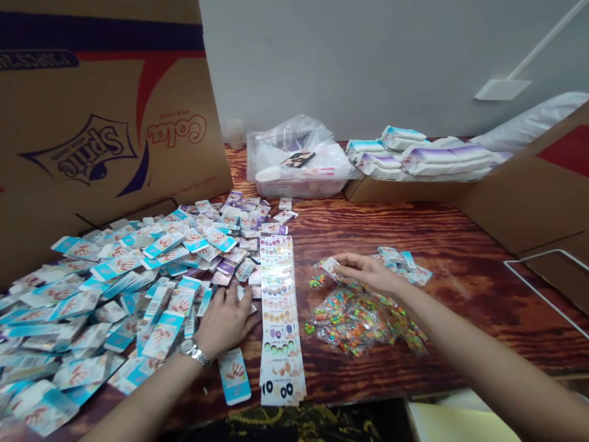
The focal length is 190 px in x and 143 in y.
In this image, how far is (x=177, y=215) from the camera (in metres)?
0.478

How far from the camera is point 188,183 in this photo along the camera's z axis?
0.520 meters

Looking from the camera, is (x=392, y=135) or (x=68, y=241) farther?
(x=392, y=135)

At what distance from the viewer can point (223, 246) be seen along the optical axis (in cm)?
41.1

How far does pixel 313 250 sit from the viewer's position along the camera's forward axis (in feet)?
1.775

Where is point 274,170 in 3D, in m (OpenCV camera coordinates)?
(-0.055, -0.179, 0.510)

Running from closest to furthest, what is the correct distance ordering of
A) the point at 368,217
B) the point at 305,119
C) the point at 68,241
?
1. the point at 68,241
2. the point at 368,217
3. the point at 305,119

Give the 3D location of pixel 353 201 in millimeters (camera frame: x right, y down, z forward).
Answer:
(209, -91, 731)

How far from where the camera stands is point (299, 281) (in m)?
0.468

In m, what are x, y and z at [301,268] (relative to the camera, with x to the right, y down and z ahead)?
(0.017, 0.161, 0.494)

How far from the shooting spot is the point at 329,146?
0.712 m

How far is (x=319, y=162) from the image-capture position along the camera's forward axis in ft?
2.121

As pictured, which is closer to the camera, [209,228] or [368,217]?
[209,228]

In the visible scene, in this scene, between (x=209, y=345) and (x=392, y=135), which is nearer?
(x=209, y=345)

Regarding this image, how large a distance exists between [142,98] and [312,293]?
2.018 feet

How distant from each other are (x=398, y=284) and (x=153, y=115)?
1.971 feet

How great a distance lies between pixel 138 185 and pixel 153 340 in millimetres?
419

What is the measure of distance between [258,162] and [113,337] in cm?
64.7

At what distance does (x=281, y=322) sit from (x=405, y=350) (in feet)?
0.814

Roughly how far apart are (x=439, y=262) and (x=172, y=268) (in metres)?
0.682

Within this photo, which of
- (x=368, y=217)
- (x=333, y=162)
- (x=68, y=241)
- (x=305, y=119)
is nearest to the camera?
(x=68, y=241)

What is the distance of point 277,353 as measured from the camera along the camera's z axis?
32.1cm

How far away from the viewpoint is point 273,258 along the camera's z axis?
455 mm
